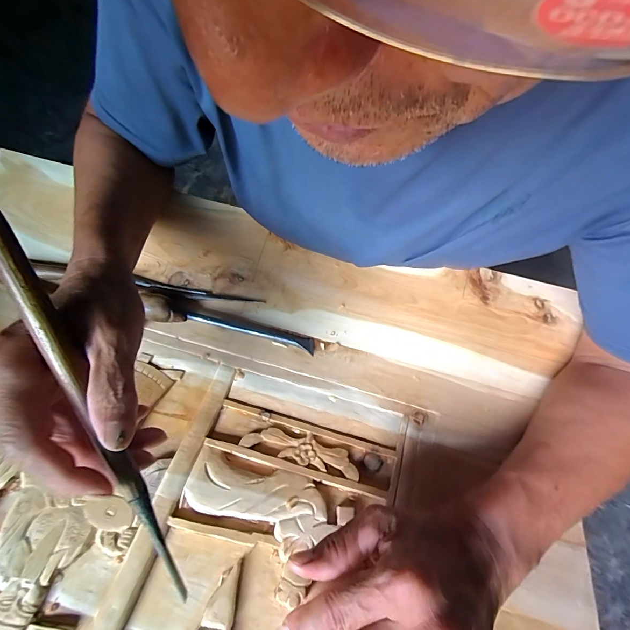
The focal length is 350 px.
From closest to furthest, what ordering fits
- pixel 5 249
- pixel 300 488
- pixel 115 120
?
pixel 5 249, pixel 300 488, pixel 115 120

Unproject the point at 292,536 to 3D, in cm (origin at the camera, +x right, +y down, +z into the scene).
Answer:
(-1.7, 17.0, 26.7)

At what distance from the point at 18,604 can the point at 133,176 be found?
335 millimetres

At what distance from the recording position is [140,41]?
0.800 feet

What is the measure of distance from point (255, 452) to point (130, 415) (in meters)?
0.144

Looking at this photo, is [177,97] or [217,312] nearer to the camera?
[177,97]

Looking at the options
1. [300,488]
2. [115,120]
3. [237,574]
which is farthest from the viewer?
[115,120]

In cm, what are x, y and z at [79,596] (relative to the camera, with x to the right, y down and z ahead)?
(-16.4, 19.6, 24.2)

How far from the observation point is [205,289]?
385mm

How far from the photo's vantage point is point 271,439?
314 mm

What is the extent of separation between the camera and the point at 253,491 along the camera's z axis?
0.925ft

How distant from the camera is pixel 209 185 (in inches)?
43.96

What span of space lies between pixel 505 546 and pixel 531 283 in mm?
264

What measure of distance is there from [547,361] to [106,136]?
49.2cm

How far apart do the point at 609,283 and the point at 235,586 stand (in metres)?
0.359

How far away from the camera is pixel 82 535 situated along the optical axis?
0.835 ft

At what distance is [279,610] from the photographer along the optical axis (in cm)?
24.7

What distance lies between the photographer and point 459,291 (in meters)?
0.382

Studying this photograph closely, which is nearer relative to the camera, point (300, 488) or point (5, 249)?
point (5, 249)

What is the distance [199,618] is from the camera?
24.1 centimetres

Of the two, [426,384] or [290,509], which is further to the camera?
[426,384]

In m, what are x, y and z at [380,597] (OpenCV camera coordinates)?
(0.036, 0.156, 0.192)
